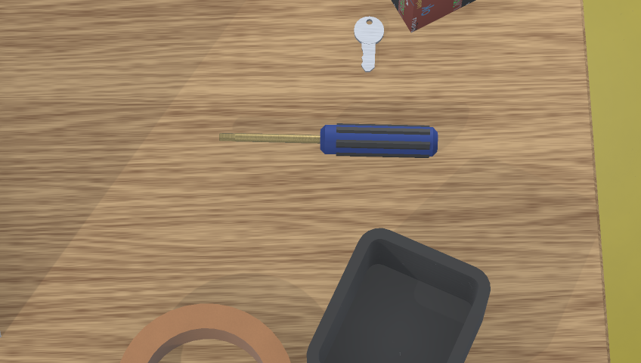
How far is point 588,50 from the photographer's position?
205.5cm

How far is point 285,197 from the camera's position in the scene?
122.8 centimetres

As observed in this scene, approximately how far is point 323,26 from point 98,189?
179 mm

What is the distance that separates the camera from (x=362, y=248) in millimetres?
1162

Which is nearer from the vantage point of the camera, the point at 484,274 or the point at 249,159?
the point at 484,274

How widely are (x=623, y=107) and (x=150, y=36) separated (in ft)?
2.872

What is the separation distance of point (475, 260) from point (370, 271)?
0.066 metres

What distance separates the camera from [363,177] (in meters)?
1.232

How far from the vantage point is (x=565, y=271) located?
47.67 inches

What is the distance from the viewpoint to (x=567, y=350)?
119.4 centimetres

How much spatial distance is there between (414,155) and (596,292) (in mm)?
139

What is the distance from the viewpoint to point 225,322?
3.855ft

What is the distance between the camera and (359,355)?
1.190m

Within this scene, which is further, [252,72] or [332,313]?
[252,72]

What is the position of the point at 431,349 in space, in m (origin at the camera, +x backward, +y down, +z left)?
(-1.191, 0.101, -0.067)

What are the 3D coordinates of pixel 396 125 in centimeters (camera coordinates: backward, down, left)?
(-123.0, -3.5, -4.7)
